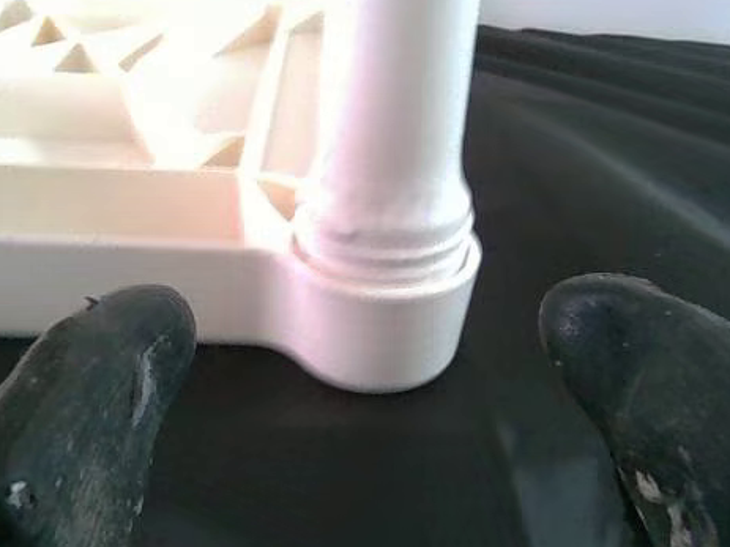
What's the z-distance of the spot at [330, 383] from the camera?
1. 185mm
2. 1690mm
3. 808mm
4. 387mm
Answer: 1.
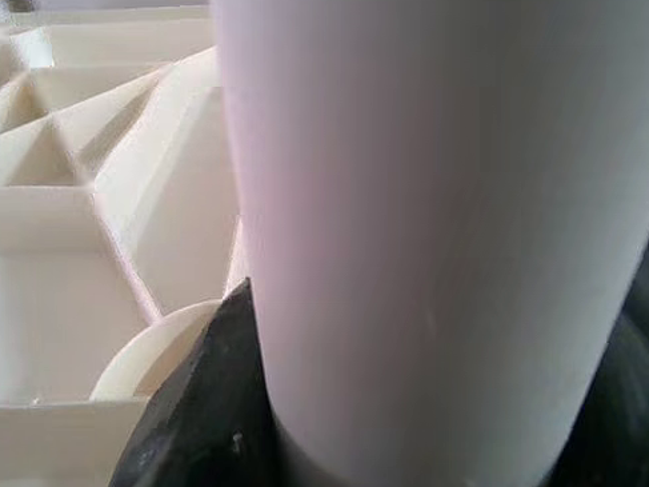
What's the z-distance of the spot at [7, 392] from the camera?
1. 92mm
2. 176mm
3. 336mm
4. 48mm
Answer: 2.
